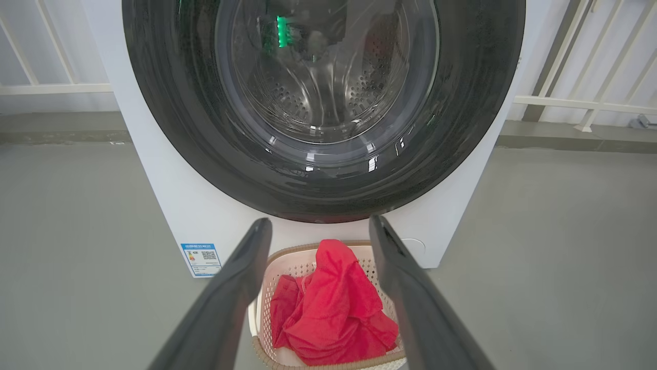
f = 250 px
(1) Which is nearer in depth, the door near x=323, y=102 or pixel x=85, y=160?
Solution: door near x=323, y=102
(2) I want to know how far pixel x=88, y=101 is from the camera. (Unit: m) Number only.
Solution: 0.998
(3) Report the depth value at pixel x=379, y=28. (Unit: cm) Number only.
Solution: 32.0
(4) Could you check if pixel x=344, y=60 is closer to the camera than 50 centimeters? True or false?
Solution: true
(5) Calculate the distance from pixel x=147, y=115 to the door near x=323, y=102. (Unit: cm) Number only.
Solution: 25.2
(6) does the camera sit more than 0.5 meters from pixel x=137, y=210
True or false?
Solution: true
